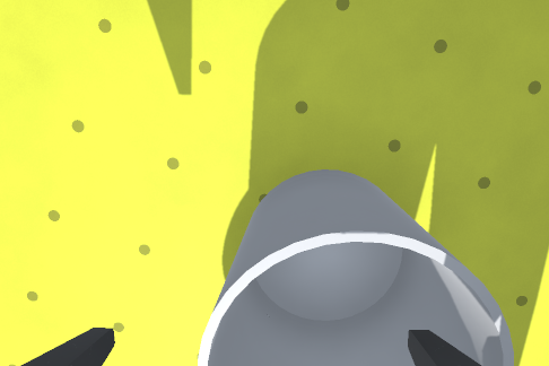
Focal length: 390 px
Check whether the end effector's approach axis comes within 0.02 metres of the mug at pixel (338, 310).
nope

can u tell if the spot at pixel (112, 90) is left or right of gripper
left

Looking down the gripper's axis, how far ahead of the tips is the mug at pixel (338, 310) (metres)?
0.094 metres

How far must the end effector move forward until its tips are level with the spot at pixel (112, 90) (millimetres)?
97 millimetres

